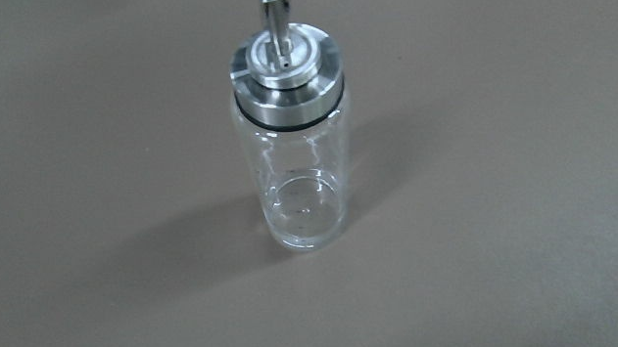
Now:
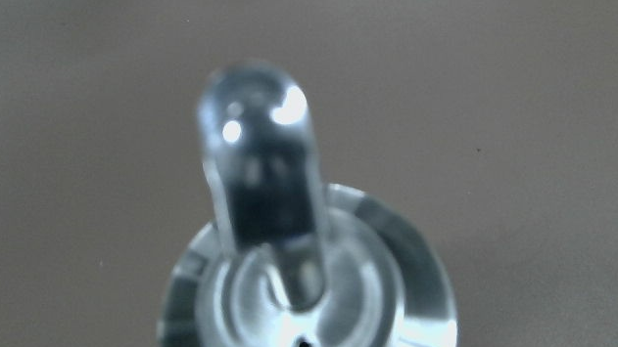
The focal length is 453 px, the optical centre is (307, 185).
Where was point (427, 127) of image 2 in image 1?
[366, 45]
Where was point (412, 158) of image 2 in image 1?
[356, 66]
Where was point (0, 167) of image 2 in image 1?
[62, 94]
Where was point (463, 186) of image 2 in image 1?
[390, 80]
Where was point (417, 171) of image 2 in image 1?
[359, 74]
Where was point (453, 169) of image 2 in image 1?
[384, 71]
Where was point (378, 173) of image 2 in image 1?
hidden
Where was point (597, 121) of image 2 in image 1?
[480, 33]
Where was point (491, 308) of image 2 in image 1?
[407, 150]
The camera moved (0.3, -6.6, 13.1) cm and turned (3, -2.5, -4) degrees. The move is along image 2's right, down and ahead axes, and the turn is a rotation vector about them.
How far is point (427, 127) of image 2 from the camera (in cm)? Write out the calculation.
Match in image 1: (366, 45)
Lens distortion: small
Corrected for the turn = (366, 45) rotated by (-3, 2.5, 4) degrees = (394, 75)
Shift in y = 75 - 127 = -52 px
Pixels from centre = 75 - 185 = -110 px
Depth = (focal length · move down - pixels from centre · move ahead) / shift = (453 · (-6.6) - (-110) · 13.1) / (-52) = (-2989.8 - (-1441)) / (-52) = -1548.8 / (-52) = 29.8 cm
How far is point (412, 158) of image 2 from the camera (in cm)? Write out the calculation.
Match in image 1: (356, 66)
Lens distortion: small
Corrected for the turn = (356, 66) rotated by (-3, 2.5, 4) degrees = (383, 95)
Shift in y = 95 - 158 = -63 px
Pixels from centre = 95 - 185 = -90 px
Depth = (focal length · move down - pixels from centre · move ahead) / shift = (453 · (-6.6) - (-90) · 13.1) / (-63) = (-2989.8 - (-1179)) / (-63) = -1810.8 / (-63) = 28.7 cm
